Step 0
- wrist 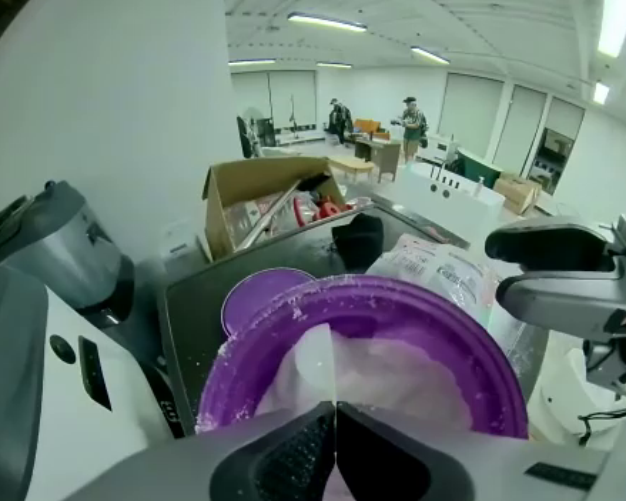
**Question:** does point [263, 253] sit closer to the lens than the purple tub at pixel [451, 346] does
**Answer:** Nope.

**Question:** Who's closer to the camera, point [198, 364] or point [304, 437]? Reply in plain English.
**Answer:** Checking point [198, 364] against point [304, 437], the one with less depth is point [304, 437].

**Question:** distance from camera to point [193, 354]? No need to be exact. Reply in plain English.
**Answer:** Point [193, 354] lies at roughly 271 millimeters from the camera.

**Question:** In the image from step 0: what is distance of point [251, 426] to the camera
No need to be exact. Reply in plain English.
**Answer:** The distance between the lens and point [251, 426] is 67 millimeters.

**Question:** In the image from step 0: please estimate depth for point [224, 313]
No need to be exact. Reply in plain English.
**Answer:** Point [224, 313] lies at roughly 319 millimeters from the camera.

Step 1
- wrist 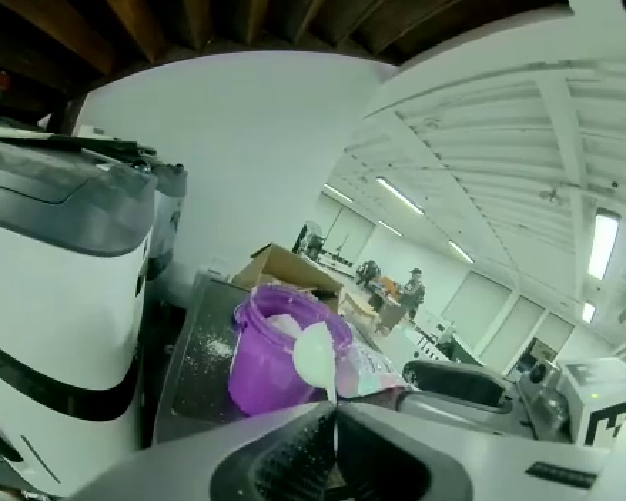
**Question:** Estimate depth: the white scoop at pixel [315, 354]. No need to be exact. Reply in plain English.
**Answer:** The camera is separated from the white scoop at pixel [315, 354] by 130 millimeters.

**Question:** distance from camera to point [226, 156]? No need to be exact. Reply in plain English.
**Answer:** From the viewpoint of this photo, point [226, 156] is 1392 millimeters away.

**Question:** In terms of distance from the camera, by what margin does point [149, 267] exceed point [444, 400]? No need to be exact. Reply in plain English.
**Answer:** Point [149, 267] sits deeper in the scene than point [444, 400], by 773 millimeters.

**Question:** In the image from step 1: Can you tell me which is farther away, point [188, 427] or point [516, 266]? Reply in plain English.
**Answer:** Between point [516, 266] and point [188, 427], the one that lies farther from the camera is point [516, 266].

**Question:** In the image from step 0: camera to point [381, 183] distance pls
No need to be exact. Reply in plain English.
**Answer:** Judging by eye, point [381, 183] is 3943 millimeters from the camera.

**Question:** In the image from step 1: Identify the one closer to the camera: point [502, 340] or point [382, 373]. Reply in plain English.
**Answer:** In the depth comparison of point [502, 340] and point [382, 373], the closer one is point [382, 373].

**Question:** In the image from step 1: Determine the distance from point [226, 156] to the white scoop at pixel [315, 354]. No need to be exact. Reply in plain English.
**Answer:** From point [226, 156] to the white scoop at pixel [315, 354] it is 1555 millimeters.

